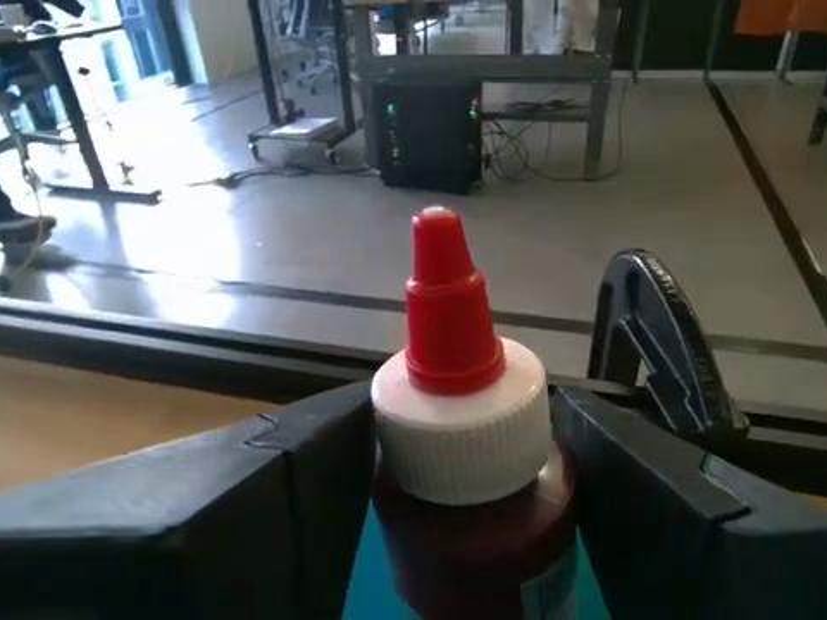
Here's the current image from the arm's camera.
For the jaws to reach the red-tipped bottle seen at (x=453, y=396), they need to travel 1 centimeter to the left, 1 centimeter up and 2 centimeters back.
